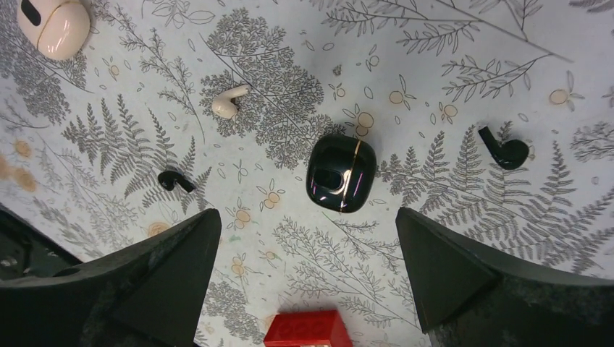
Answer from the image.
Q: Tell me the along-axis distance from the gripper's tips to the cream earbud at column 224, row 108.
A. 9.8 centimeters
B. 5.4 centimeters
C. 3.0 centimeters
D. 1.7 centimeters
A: A
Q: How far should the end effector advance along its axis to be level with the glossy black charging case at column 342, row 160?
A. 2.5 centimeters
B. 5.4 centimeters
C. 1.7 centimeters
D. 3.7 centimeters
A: B
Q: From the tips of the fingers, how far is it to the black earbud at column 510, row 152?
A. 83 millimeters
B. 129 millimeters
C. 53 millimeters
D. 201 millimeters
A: B
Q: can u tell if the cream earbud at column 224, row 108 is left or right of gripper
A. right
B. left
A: B
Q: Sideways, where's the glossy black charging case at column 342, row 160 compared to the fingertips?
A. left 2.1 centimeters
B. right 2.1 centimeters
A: B
